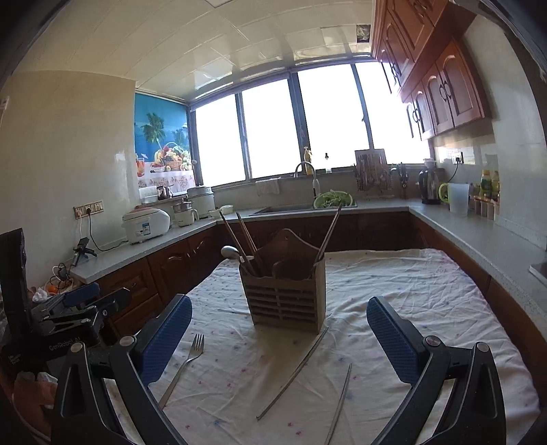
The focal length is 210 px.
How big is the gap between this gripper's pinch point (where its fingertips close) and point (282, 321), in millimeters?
282

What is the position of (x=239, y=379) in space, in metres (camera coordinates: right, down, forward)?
(-0.060, 0.223, 0.268)

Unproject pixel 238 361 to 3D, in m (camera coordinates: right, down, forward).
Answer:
(-0.068, 0.215, 0.307)

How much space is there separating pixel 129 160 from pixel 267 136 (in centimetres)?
140.9

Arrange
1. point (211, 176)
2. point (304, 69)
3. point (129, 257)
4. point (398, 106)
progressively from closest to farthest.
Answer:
point (129, 257), point (398, 106), point (304, 69), point (211, 176)

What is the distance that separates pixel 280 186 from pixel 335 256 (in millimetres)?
1411

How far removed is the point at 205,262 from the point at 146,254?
534mm

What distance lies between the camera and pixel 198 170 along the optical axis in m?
2.363

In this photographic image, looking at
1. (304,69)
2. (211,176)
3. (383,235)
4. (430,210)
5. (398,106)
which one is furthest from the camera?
(211,176)

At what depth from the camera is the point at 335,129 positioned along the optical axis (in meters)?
1.819

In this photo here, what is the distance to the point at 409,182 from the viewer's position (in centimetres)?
143.5

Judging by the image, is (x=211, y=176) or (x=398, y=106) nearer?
(x=398, y=106)

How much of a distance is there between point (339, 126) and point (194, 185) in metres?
1.754

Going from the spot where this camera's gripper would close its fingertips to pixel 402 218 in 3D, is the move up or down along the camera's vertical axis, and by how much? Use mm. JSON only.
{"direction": "up", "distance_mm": 139}

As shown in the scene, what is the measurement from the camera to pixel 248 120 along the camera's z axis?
208.5 cm

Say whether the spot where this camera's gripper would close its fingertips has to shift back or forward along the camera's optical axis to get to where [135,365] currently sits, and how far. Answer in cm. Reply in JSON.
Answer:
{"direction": "back", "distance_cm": 7.5}

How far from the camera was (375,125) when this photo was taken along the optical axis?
1678mm

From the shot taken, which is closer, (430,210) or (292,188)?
(430,210)

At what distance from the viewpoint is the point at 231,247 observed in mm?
385

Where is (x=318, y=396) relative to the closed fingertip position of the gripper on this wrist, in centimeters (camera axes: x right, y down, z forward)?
(5.4, 18.3, 9.2)

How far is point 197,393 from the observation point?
0.771 feet

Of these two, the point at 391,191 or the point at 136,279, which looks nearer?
the point at 136,279

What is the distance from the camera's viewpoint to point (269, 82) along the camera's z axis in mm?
1844

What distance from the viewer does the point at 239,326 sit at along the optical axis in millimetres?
405

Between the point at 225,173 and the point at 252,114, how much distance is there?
75.9cm

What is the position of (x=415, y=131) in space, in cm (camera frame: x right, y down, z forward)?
(114.6, -85.8, 131.8)

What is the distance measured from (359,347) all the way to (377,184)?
1.492 meters
